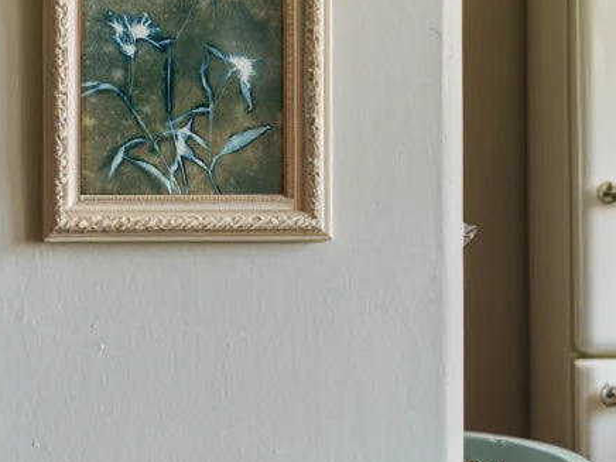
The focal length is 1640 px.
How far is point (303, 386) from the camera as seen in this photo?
1.88 m

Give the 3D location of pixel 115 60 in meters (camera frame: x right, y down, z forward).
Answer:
(-0.22, -0.19, 1.83)

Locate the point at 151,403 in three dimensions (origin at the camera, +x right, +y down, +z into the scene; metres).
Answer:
(-0.18, 0.20, 1.86)

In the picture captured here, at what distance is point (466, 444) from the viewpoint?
2970 millimetres

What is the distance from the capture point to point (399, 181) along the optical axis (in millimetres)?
1879

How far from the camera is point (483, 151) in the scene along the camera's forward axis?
416 cm

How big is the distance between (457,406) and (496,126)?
2310 mm

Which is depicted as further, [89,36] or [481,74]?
[481,74]

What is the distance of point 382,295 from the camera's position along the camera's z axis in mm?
1883

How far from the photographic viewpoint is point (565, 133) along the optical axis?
3.82 meters

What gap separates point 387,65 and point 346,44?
2.1 inches

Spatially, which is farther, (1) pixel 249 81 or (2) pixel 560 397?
(2) pixel 560 397

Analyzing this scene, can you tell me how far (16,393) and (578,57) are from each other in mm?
2211

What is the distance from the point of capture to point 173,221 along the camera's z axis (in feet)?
6.02

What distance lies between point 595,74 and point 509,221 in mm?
560

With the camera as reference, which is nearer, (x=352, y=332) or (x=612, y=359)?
(x=352, y=332)

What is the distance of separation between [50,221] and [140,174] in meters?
0.11

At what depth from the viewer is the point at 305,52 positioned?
1.85 meters

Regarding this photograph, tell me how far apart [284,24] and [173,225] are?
0.85 ft

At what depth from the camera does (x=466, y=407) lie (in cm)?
417

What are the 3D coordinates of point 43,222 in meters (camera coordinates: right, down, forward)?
(-0.30, -0.01, 1.83)
